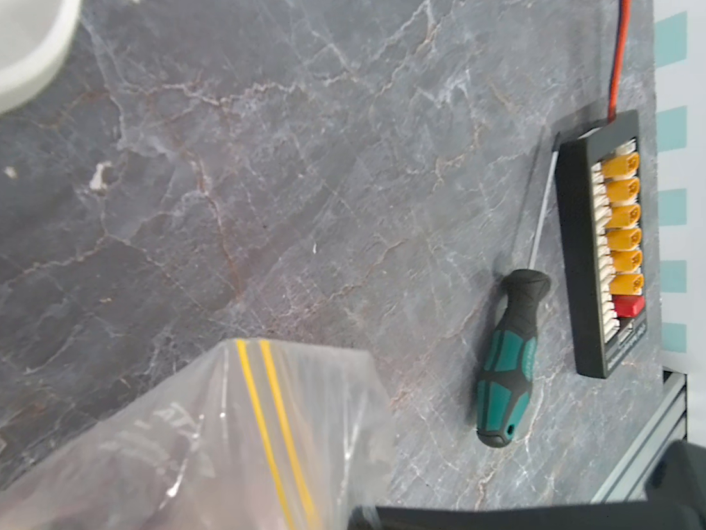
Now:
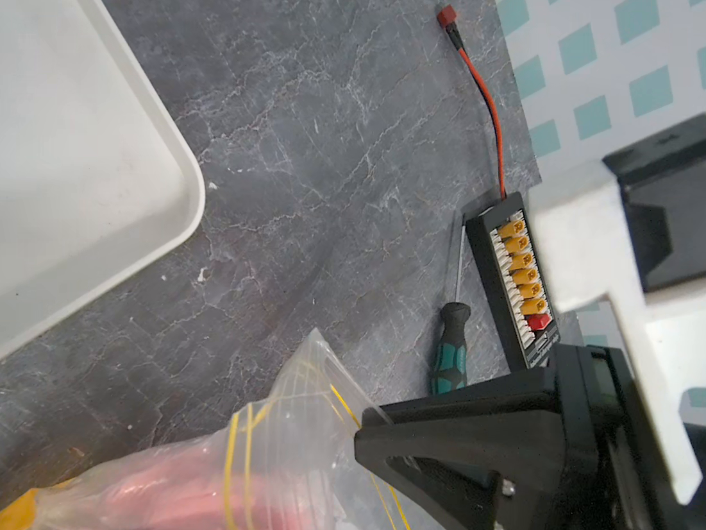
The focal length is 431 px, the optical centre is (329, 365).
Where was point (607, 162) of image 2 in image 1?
moved
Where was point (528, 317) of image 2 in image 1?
[617, 299]
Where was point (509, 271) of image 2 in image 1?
[605, 230]
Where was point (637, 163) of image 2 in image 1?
moved
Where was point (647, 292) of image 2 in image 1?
moved
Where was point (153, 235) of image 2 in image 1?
out of view
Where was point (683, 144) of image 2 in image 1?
moved
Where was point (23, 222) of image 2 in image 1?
out of view
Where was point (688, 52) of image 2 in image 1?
out of view
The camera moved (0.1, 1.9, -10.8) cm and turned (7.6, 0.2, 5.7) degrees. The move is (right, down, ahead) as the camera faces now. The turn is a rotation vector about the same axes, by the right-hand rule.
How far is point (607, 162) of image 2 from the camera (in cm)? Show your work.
Match in image 1: it moved, so can't triangulate
Estimated depth ≈ 10.6 cm
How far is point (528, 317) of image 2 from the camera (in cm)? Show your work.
Match in image 1: (617, 299)
Lens distortion: small
Without the rotation = (617, 299) rotated by (-7.6, -0.2, -5.7) degrees = (605, 329)
Shift in x = 605 - 528 = 77 px
Pixels from centre = 605 - 329 = 276 px
Depth = (focal length × move right - pixels from centre × move ahead) / shift = (431 × 0.1 - 276 × (-10.8)) / 77 = (43.1 - (-2980.8)) / 77 = 3023.9 / 77 = 39.3 cm
